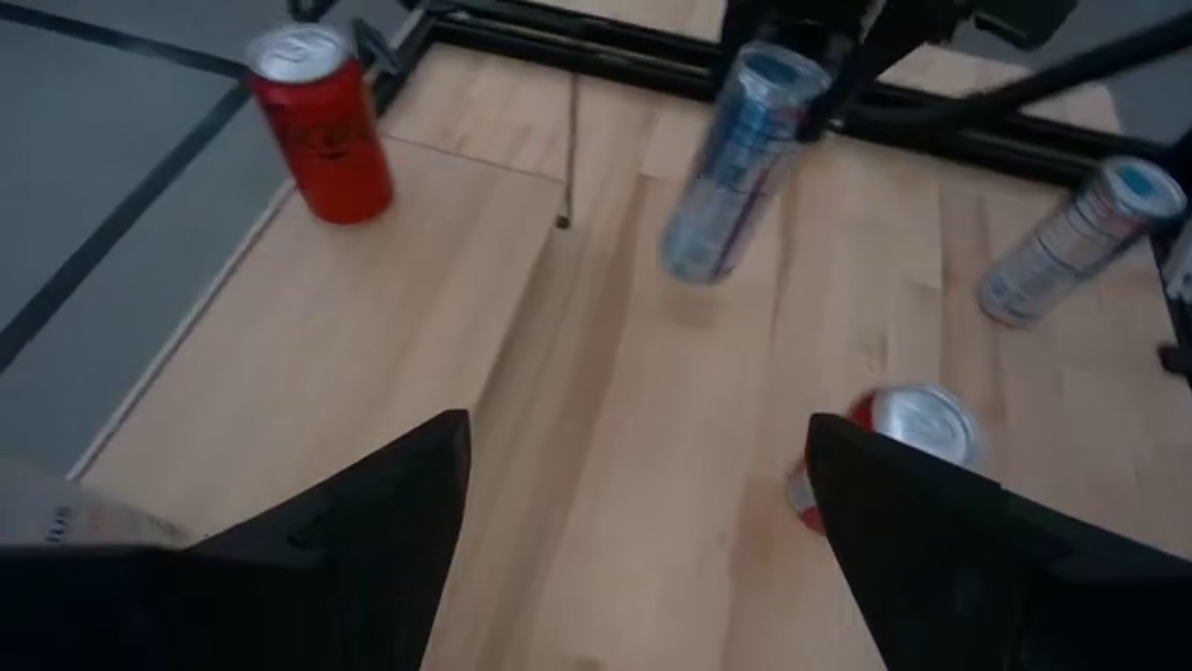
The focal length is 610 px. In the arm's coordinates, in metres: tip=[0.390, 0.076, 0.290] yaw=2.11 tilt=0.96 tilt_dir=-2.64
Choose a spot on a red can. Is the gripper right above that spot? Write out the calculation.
Red can: pixel (308, 75)
Spot straight below the gripper: (589, 665)
Offset right in the picture ≈ -0.174 m
Offset up in the picture ≈ 0.276 m
Picture right, in the arm's axes = (cos(yaw), sin(yaw)) = (cos(2.11), sin(2.11)) = (-0.513, 0.858)
Picture up, in the arm's axes = (-sin(yaw), cos(yaw)) = (-0.858, -0.513)
Move = offset right · picture right + offset up · picture up = -0.174 · (-0.513, 0.858) + 0.276 · (-0.858, -0.513) = (-0.148, -0.291) m
New position = tip + move = (0.390, 0.076) + (-0.148, -0.291) = (0.242, -0.215) m
Length of the move = √((-0.148)² + (-0.291)²) = 0.326 m
Lined up (within 0.02 m)? 0.326 ≥ 0.02, so no
